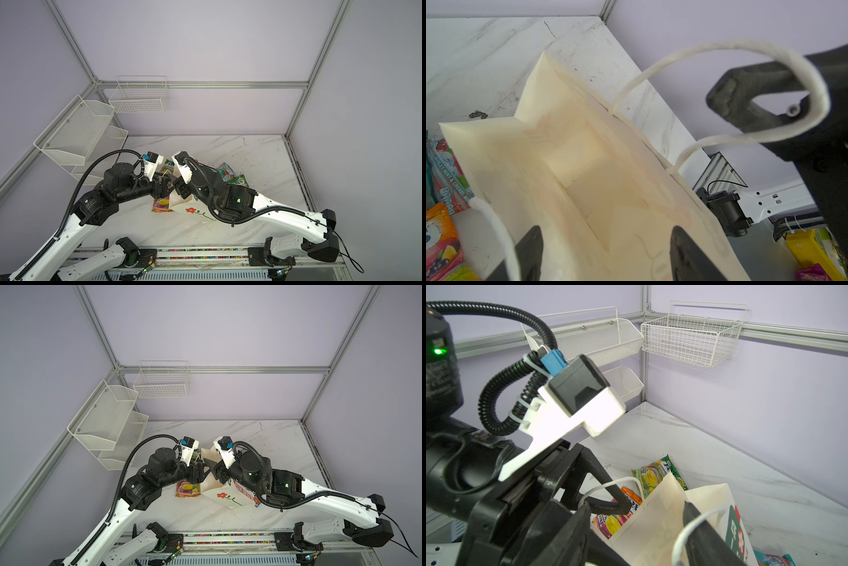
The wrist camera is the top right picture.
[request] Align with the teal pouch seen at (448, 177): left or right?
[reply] left
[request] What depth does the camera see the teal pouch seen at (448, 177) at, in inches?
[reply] 12.3
